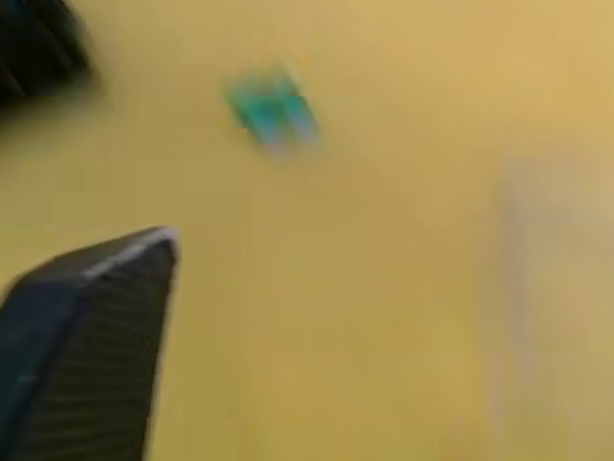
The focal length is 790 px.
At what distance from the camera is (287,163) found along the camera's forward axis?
0.647ft

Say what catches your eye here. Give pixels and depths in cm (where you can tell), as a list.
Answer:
- faint cover [590,293]
- green fuse [269,107]: 21.0 cm

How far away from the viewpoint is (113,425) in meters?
0.080

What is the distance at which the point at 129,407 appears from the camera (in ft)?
0.281

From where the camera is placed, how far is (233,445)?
0.145 m

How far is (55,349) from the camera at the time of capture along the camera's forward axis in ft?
0.222

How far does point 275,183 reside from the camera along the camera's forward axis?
0.192m

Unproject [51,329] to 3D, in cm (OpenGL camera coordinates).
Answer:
(-2.1, -0.8, -7.0)

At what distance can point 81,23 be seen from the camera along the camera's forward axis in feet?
0.736

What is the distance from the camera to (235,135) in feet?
0.664
